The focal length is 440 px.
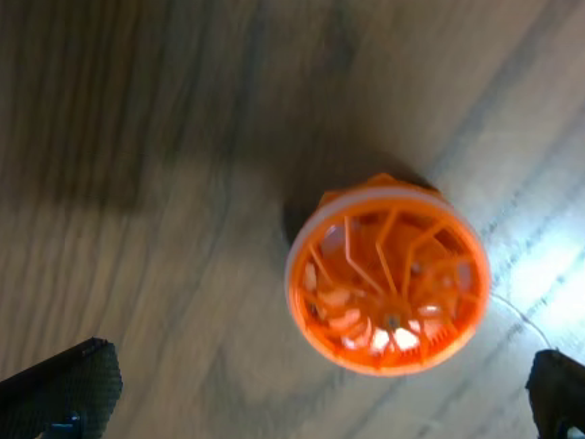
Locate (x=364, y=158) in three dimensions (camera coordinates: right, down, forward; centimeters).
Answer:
(2.0, -1.7, 12.2)

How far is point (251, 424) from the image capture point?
15.6 cm

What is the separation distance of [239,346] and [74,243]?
6.2 centimetres

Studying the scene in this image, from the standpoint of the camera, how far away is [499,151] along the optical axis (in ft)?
0.38

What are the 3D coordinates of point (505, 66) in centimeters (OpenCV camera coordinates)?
(5.5, -4.0, 11.0)

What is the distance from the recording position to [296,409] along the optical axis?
0.496ft

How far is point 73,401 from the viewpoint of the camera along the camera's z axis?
8.4 cm

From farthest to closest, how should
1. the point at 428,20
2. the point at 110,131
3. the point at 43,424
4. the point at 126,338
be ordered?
the point at 126,338
the point at 110,131
the point at 428,20
the point at 43,424

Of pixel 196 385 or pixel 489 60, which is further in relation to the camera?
pixel 196 385

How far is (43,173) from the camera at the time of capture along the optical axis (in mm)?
136

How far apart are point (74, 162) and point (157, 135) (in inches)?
1.08

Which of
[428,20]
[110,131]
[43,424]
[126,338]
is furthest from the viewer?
[126,338]

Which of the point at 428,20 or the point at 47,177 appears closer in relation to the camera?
the point at 428,20

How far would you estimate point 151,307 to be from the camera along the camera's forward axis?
14.6cm

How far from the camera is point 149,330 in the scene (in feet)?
0.49

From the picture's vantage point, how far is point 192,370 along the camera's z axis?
5.97 inches

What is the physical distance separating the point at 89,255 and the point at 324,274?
8.0cm

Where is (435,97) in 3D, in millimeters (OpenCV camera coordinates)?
(38, -32, 114)

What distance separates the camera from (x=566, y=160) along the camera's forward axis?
114 millimetres

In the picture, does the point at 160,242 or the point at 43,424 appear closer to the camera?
the point at 43,424

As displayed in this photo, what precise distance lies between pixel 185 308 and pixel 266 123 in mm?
66

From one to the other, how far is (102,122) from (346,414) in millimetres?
121
